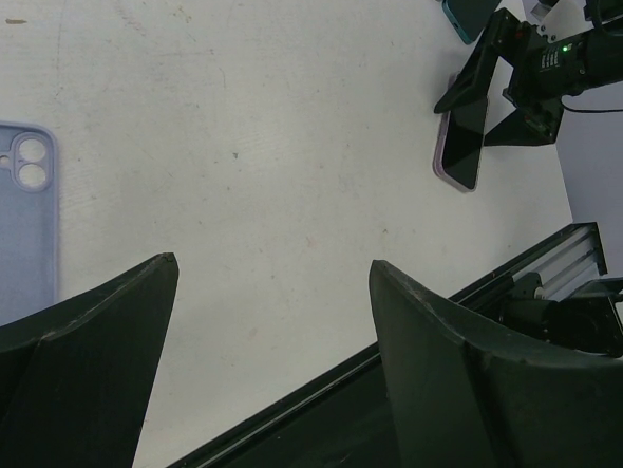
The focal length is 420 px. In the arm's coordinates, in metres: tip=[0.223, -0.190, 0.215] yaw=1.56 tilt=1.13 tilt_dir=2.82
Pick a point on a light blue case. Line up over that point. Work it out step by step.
Light blue case: at (4, 217)
Spot straight below the gripper: (140, 273)
Gap right in the picture ≈ -0.090 m
Gap up in the picture ≈ 0.035 m
Picture right, in the arm's axes = (cos(yaw), sin(yaw)) = (cos(1.56), sin(1.56)) = (0.011, 1.000)
Picture up, in the arm's axes = (-sin(yaw), cos(yaw)) = (-1.000, 0.011)
Move = gap right × picture right + gap up × picture up = -0.090 × (0.011, 1.000) + 0.035 × (-1.000, 0.011) = (-0.036, -0.090) m
New position = tip + move = (0.223, -0.190) + (-0.036, -0.090) = (0.187, -0.280) m
Distance to move = √((-0.036)² + (-0.090)²) = 0.097 m
Lined up before the move (within 0.02 m)? 0.097 ≥ 0.02, so no
